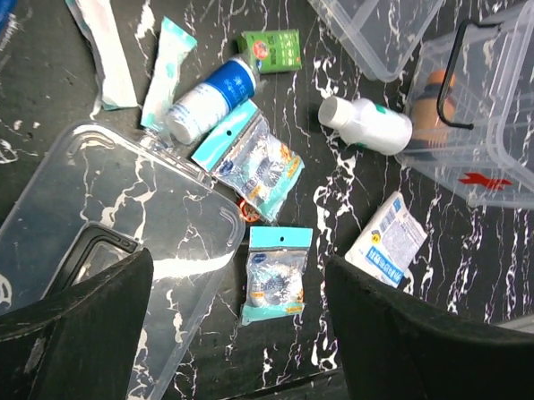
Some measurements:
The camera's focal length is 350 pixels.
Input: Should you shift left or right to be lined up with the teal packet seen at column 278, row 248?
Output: right
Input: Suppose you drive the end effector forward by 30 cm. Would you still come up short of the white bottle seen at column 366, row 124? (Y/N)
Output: N.
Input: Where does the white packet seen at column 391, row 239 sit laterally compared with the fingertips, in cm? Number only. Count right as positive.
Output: 17.8
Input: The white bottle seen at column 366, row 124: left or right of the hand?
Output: right
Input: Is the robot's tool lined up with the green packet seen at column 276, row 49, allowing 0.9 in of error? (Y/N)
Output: N.
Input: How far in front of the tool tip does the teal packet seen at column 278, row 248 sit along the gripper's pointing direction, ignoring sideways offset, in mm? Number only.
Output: 117
